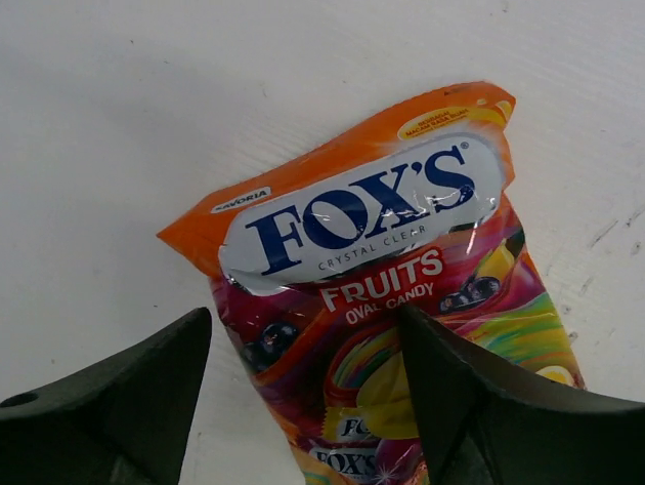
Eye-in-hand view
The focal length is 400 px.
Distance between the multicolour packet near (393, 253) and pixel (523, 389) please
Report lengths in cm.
Roughly 6.0 cm in a straight line.
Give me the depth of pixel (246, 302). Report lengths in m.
About 0.132 m.
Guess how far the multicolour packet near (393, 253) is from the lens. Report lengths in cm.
The multicolour packet near (393, 253) sits about 12.6 cm away.
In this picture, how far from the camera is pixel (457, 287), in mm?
It's 131 mm away.
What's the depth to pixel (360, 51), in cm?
It's roughly 16.2 cm from the lens.
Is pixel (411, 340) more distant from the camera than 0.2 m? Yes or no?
No.
